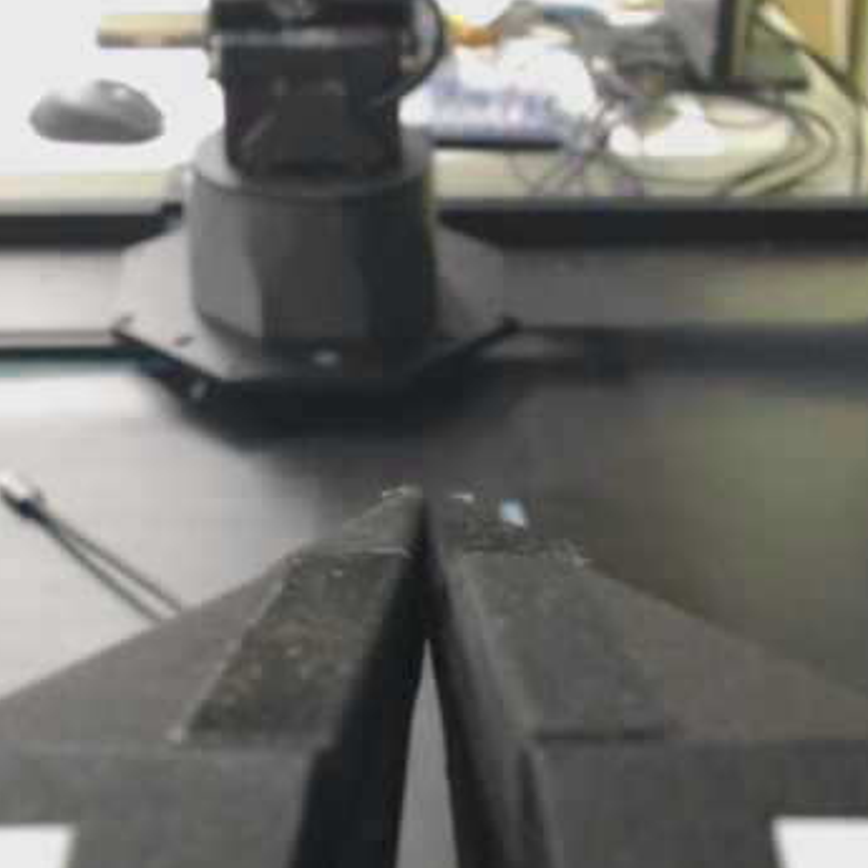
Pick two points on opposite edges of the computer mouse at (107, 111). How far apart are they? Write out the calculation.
Real size ≈ 9.0 cm
Edges: (33, 111), (159, 111)
Apparent size = 159 - 33 = 126 px
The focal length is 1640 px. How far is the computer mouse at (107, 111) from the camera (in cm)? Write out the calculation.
Depth = focal length × real size / apparent size = 1640 × 9.0 / 126 = 117.1 cm
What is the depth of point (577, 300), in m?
0.81
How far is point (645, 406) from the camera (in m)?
0.71
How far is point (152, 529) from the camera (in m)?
0.63
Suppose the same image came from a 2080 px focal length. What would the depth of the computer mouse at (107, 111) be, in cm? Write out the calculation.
Depth = focal length × real size / apparent size = 2080 × 9.0 / 126 = 148.6 cm
